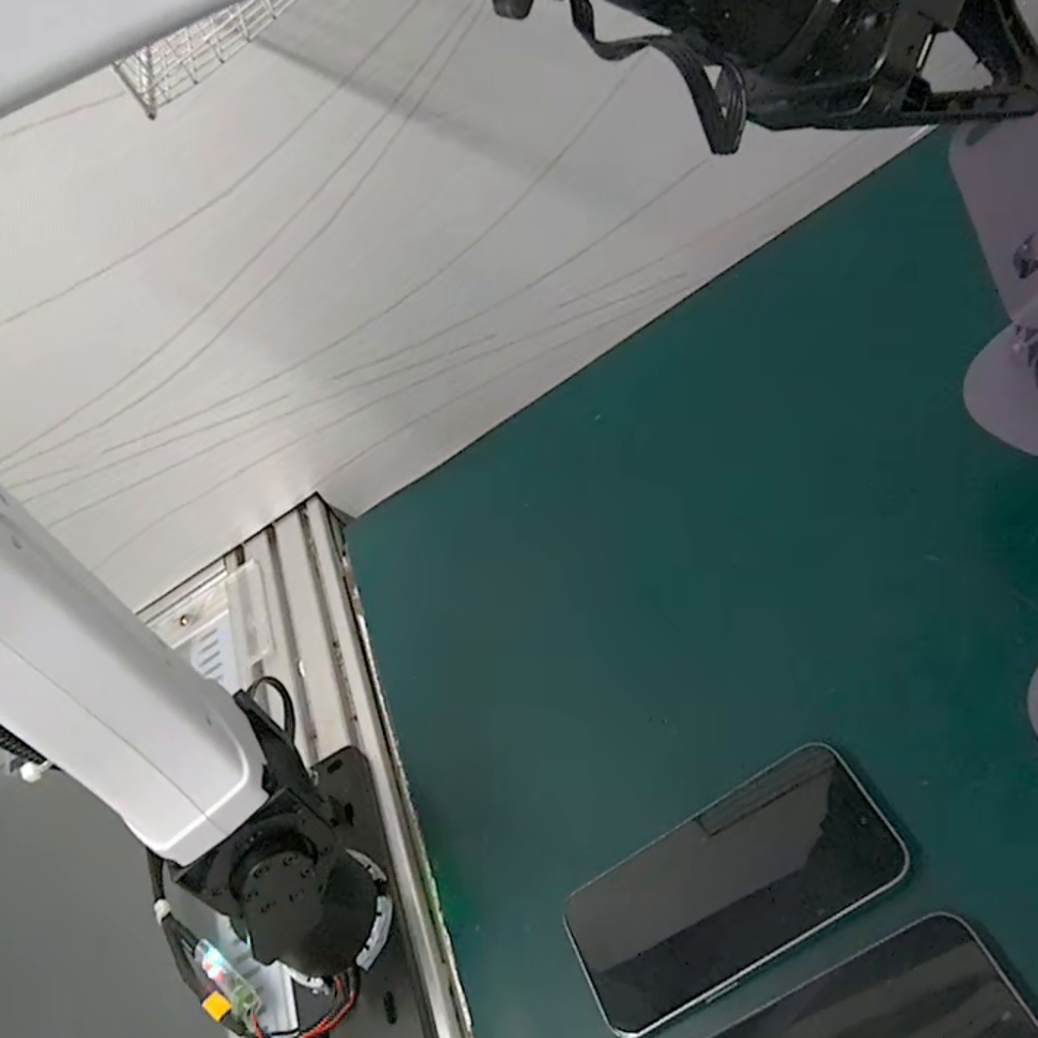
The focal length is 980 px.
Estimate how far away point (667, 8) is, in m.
0.318
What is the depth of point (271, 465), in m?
0.728
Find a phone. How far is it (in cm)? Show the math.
Pixel: (788, 850)
Edges: (586, 973), (874, 802)
Apparent size = √((874 - 586)² + (973 - 802)²) = 335 px
Real size ≈ 14.7 cm
Depth = focal length × real size / apparent size = 980 × 14.7 / 335 = 43.0 cm
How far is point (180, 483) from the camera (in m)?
0.721
